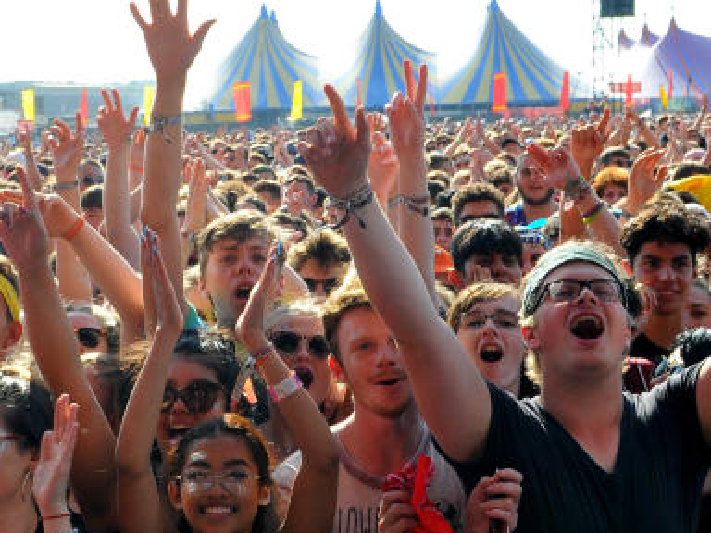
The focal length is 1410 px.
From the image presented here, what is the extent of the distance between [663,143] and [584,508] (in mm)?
15585

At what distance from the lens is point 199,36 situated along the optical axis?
13.9 ft

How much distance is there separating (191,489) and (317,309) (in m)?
1.43

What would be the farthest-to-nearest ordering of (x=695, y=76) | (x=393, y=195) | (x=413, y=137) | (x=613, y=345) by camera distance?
(x=695, y=76), (x=393, y=195), (x=413, y=137), (x=613, y=345)

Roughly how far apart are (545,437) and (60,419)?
97cm

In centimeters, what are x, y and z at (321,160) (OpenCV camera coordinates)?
(-7, -21, 273)

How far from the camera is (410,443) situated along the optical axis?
11.3 feet

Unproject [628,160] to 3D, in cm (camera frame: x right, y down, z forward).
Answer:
(226, -89, 1199)

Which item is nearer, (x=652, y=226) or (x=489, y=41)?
(x=652, y=226)

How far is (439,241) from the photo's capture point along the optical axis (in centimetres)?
787

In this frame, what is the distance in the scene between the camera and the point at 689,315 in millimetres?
4896

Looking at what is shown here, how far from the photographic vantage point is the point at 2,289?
455 cm

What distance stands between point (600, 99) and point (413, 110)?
38408 millimetres

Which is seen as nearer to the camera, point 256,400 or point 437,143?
point 256,400

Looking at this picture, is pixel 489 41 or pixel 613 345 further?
pixel 489 41

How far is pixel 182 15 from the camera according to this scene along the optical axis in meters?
4.21

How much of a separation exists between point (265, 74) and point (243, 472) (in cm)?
4287

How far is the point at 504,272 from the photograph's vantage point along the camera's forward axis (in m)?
5.43

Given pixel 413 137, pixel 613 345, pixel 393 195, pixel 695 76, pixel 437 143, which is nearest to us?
pixel 613 345

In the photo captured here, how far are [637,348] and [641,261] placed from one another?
29 centimetres

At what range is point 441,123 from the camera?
133ft

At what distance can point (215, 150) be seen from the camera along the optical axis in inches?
800

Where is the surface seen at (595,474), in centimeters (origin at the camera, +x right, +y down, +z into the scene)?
(47, 41, 284)
